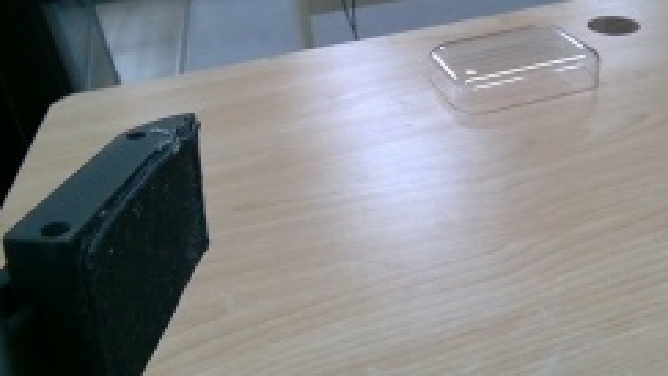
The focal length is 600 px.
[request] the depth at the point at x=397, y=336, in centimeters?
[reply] Roughly 31.2cm.
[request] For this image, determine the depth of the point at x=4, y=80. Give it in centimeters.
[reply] Roughly 126.8cm.
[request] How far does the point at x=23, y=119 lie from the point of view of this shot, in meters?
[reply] Roughly 1.321m.
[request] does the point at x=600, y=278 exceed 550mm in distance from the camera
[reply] No.
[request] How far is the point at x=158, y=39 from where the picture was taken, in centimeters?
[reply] Roughly 276.7cm.
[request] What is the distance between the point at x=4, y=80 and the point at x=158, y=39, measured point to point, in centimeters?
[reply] Roughly 157.4cm.
